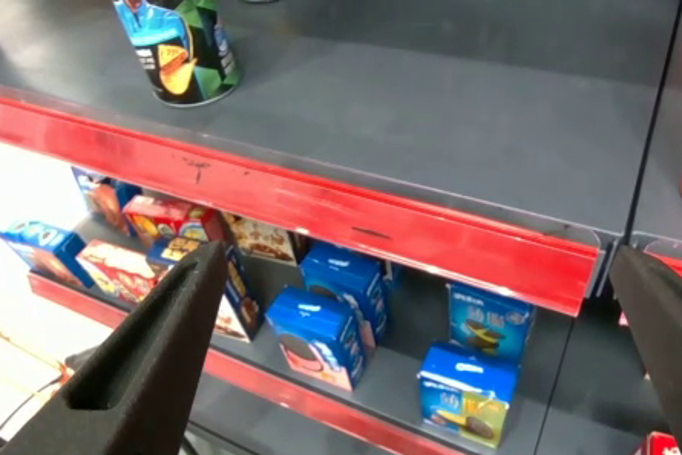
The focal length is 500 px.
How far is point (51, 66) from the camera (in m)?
0.434
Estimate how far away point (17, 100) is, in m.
0.413
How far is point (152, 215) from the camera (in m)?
0.756
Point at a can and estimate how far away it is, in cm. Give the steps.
Location: (172, 28)
Endpoints: (137, 59), (223, 29)
Apparent size = √((223 - 137)² + (59 - 29)²) = 91 px
Actual size ≈ 6.2 cm
Depth = focal length · actual size / apparent size = 500 · 6.2 / 91 = 34.1 cm
